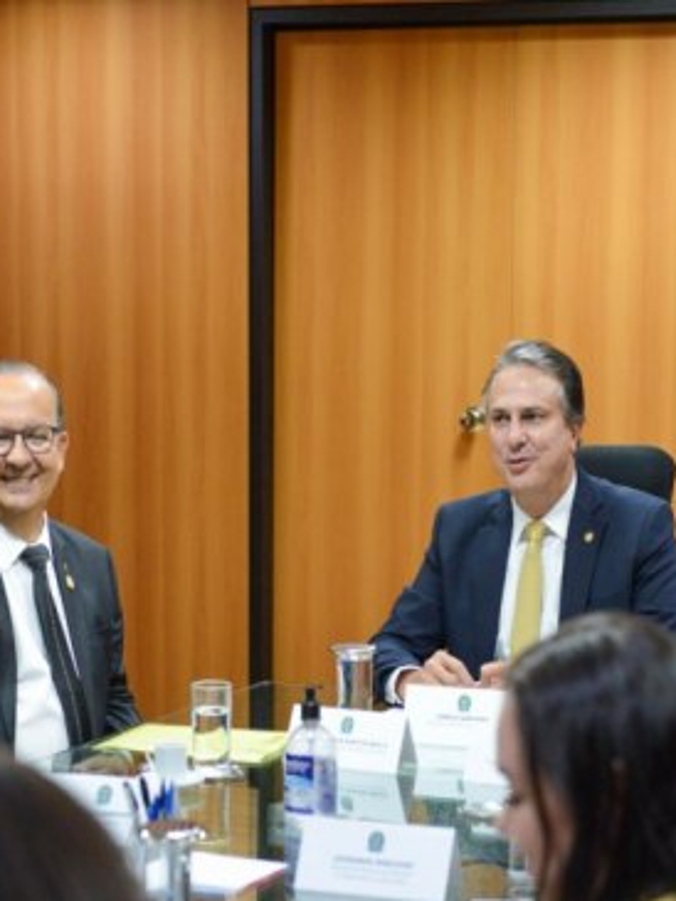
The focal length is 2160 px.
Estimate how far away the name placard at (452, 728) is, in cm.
362.1
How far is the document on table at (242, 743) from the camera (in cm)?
386.9
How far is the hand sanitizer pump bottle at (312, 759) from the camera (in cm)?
325.6
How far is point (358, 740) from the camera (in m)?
3.523
